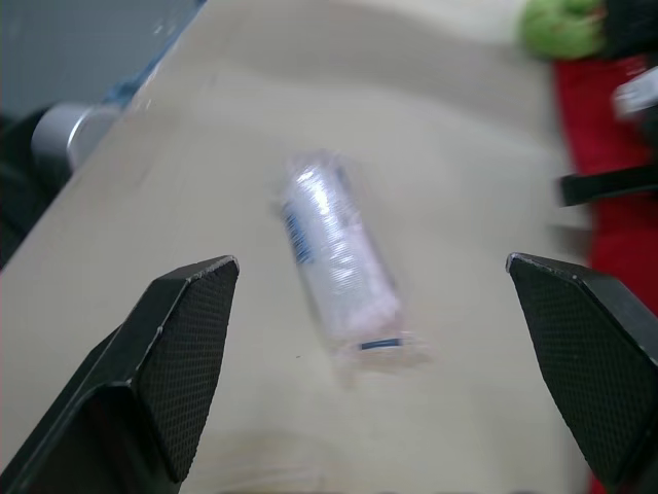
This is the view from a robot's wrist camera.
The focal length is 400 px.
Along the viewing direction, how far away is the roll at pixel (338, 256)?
15.5 centimetres
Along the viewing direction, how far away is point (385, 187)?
18.9 centimetres
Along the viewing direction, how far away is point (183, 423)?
6.8 centimetres
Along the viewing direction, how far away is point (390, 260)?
17.0 centimetres
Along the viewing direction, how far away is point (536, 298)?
8.9 centimetres
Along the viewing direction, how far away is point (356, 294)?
15.0 centimetres
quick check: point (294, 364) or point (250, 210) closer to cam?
point (294, 364)
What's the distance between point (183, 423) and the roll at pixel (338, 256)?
9.5 centimetres
